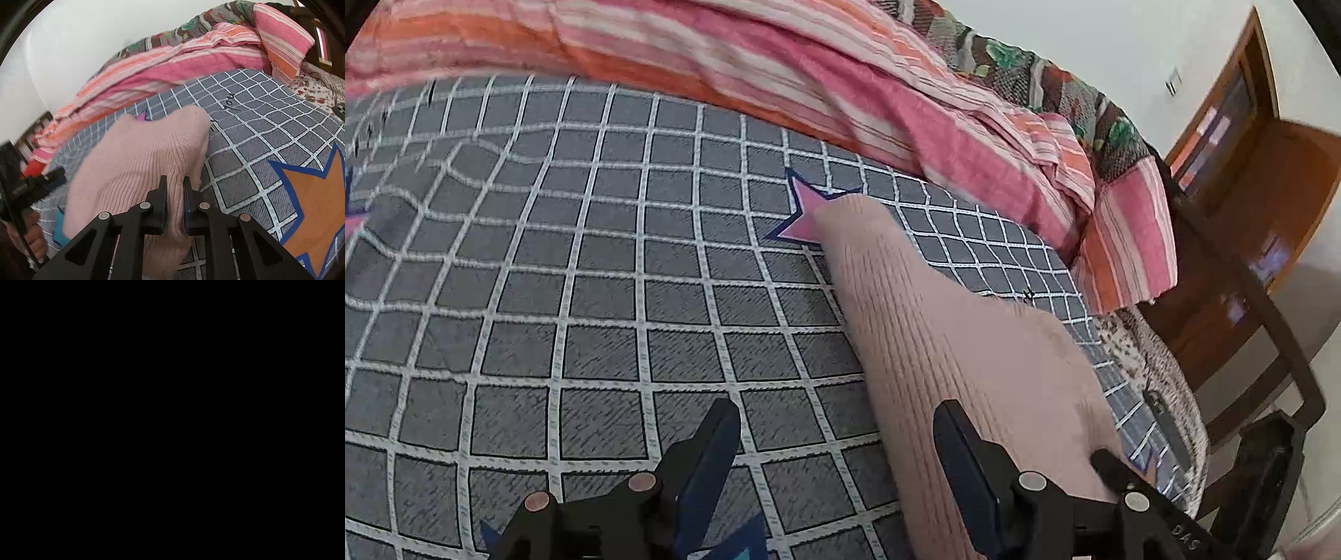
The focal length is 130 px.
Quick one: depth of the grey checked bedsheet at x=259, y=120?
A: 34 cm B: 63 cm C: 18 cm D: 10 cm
C

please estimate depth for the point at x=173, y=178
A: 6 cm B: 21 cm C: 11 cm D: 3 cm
C

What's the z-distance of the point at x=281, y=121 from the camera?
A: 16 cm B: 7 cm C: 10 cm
A

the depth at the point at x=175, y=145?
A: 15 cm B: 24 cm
A

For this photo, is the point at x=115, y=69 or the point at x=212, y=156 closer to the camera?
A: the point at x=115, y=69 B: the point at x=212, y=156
B

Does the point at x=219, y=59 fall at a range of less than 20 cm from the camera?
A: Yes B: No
B

